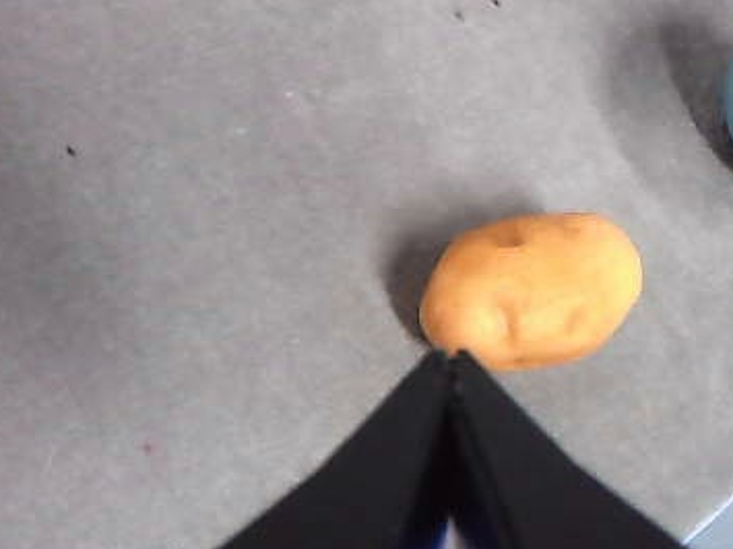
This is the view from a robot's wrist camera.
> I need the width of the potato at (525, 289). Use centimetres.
5.8 cm
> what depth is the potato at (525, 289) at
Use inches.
13.7 in
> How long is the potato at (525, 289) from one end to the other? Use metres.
0.087 m
